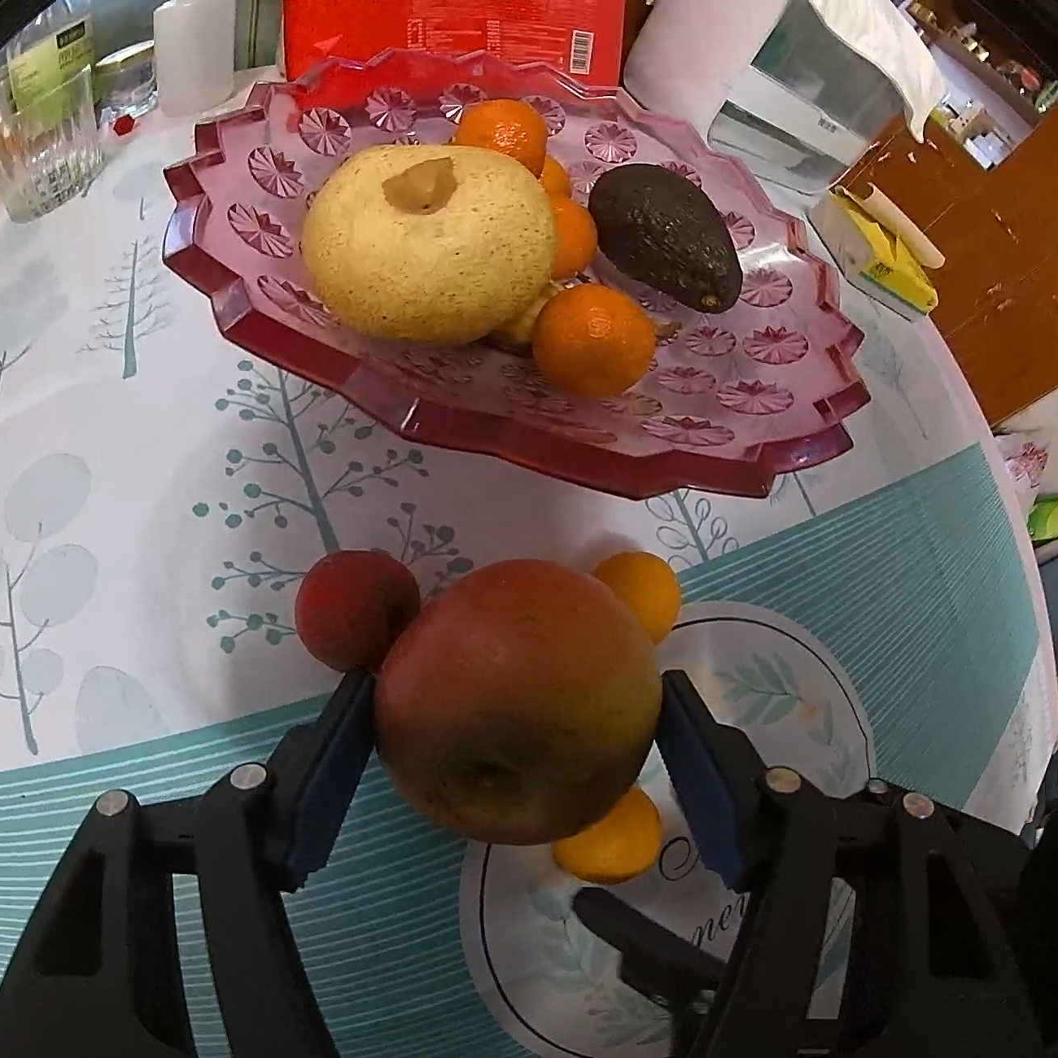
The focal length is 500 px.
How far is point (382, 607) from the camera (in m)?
0.121
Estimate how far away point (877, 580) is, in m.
0.217
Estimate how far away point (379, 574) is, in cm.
12.3
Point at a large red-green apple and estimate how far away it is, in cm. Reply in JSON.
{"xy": [518, 696], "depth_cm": 8.9}
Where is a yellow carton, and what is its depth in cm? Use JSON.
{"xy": [871, 255], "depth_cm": 29.6}
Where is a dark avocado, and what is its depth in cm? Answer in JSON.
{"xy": [663, 233], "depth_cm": 16.8}
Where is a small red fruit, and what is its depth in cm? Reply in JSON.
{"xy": [356, 601], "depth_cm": 11.8}
